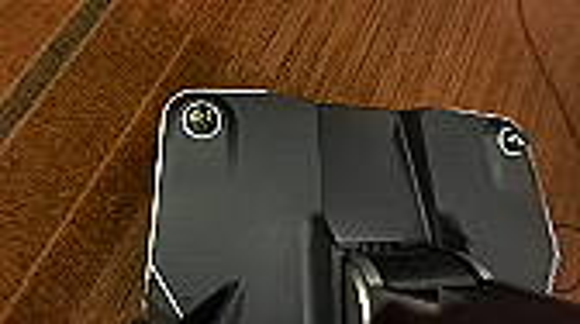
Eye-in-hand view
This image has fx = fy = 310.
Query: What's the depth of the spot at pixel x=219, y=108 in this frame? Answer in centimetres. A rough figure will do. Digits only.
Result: 45
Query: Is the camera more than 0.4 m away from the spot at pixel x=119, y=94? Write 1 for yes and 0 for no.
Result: 1
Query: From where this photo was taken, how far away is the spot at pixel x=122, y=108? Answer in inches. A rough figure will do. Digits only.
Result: 26
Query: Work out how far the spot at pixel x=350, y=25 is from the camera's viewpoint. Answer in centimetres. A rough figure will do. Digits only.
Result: 86
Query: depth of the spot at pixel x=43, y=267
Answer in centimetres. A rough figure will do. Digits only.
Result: 60
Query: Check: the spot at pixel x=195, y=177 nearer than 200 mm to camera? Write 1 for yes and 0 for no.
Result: 0
